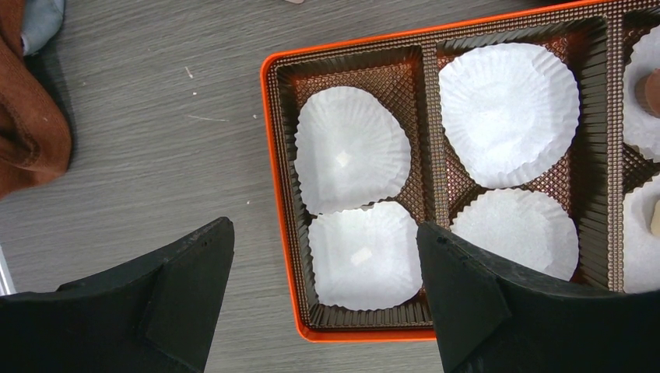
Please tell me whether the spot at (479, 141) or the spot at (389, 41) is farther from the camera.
The spot at (479, 141), it's more distant.

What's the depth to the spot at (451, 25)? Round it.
About 0.20 m from the camera.

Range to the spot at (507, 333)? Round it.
The camera is 0.07 m from the spot at (507, 333).

